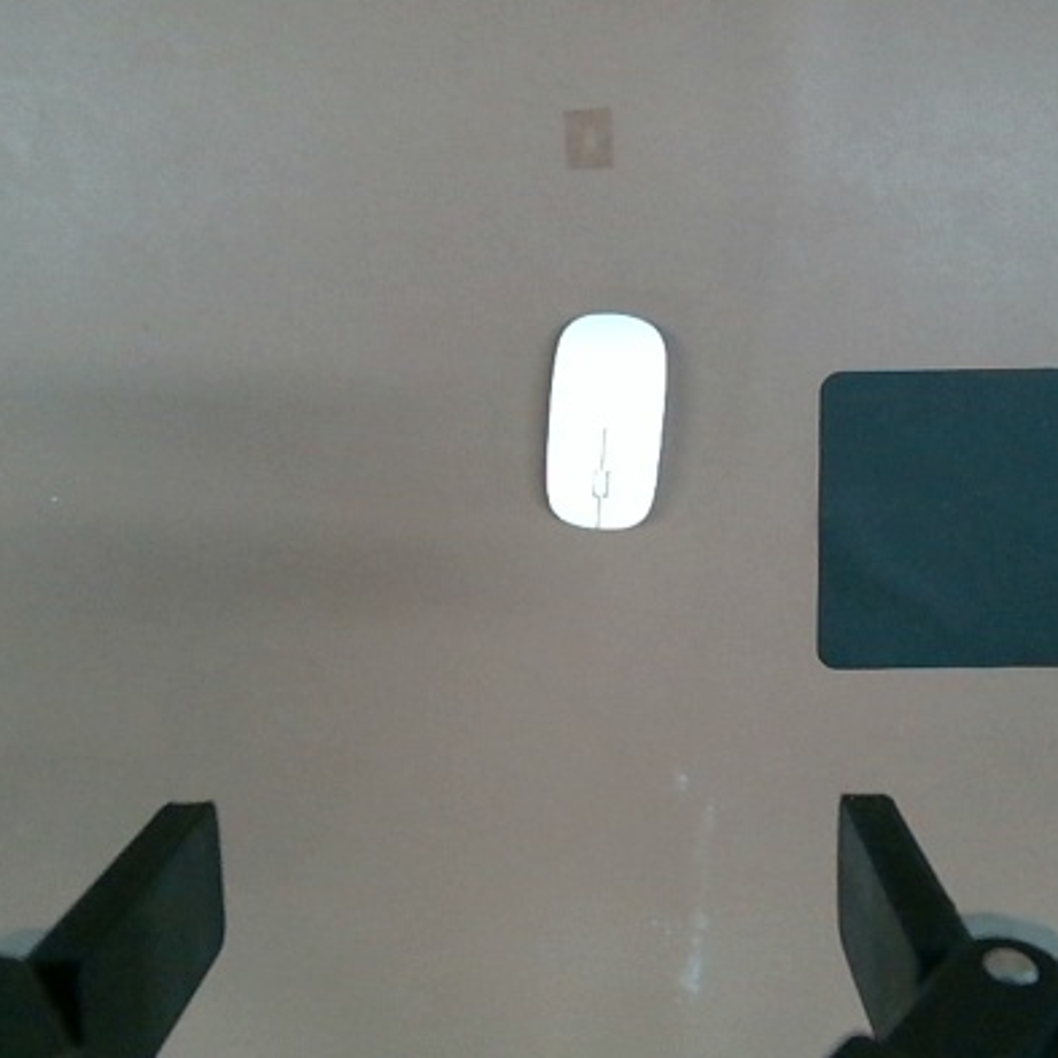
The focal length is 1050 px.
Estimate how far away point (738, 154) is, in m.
0.531
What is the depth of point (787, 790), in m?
0.582
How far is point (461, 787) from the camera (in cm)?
58.6
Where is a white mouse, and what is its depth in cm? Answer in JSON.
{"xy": [607, 378], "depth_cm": 53.7}
